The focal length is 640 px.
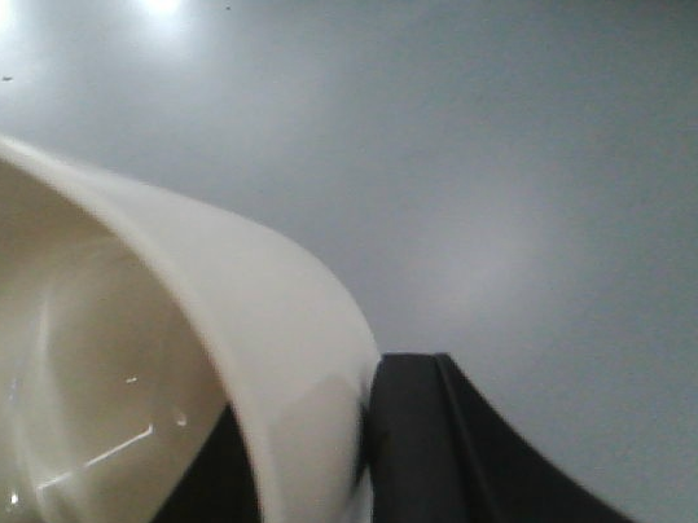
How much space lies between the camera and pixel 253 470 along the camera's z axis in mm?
82

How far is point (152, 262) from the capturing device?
0.10 metres

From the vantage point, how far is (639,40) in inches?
67.40

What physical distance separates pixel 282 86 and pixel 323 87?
0.11m

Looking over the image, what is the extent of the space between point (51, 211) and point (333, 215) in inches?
50.02

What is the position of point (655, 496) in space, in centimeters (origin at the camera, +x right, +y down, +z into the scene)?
(46.5, 35.6, 99.8)

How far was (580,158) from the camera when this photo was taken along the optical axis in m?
1.45

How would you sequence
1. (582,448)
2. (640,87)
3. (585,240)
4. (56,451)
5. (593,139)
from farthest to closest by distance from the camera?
(640,87)
(593,139)
(585,240)
(582,448)
(56,451)

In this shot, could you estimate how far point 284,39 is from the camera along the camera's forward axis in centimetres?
189.1

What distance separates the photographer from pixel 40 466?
0.17m

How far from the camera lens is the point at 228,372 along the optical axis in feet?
0.28

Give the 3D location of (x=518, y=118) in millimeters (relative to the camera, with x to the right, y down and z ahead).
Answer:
(417, -353, 1560)

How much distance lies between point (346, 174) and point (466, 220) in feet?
1.02

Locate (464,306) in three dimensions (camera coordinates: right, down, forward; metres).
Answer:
(0.221, 0.085, 1.236)

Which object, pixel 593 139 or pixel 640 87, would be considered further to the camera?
pixel 640 87

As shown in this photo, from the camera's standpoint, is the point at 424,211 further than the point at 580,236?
Yes

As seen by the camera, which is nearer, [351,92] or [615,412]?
[615,412]

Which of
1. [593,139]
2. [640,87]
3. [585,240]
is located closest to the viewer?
[585,240]

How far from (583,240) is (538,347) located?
0.916ft

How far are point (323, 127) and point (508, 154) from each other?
0.47m

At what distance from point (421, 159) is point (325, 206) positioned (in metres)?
0.26

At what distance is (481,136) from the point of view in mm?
1533

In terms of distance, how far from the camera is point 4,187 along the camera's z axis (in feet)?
0.48
